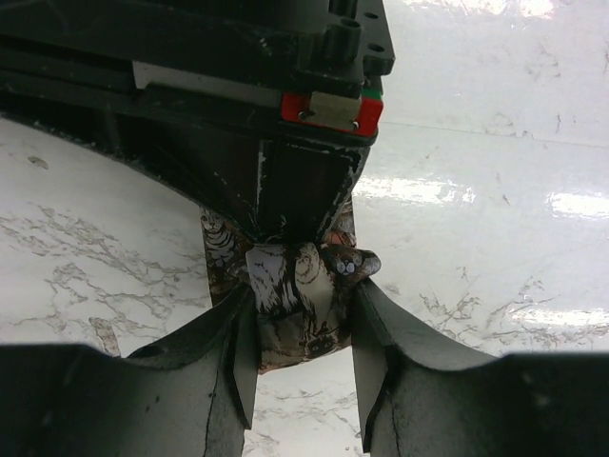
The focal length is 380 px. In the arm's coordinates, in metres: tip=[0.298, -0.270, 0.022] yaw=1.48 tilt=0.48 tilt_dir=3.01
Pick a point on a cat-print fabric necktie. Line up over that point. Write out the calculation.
Cat-print fabric necktie: pixel (303, 283)
Spot straight below the gripper: (305, 276)
Error right in the image ≈ -0.001 m
Error up in the image ≈ 0.014 m
Image right, in the arm's axes = (cos(yaw), sin(yaw)) = (cos(1.48), sin(1.48)) = (0.091, 0.996)
Image up, in the arm's axes = (-sin(yaw), cos(yaw)) = (-0.996, 0.091)
Move = error right · image right + error up · image up = -0.001 · (0.091, 0.996) + 0.014 · (-0.996, 0.091) = (-0.014, 0.000) m
New position = tip + move = (0.298, -0.270) + (-0.014, 0.000) = (0.284, -0.270) m
Length of the move = √((-0.014)² + 0.000²) = 0.014 m
Already lined up (within 0.02 m)? 0.014 < 0.02, so yes
